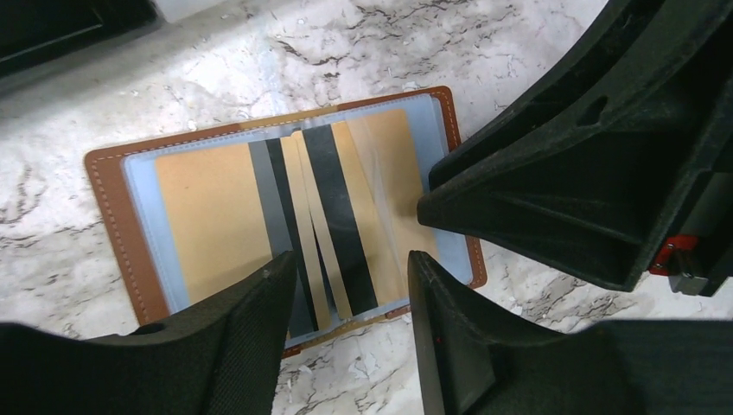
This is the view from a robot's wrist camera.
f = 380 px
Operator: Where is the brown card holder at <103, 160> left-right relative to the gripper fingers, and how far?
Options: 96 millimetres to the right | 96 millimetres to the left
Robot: 96 millimetres to the left
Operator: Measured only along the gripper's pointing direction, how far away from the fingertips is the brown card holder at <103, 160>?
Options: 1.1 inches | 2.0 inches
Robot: 1.1 inches
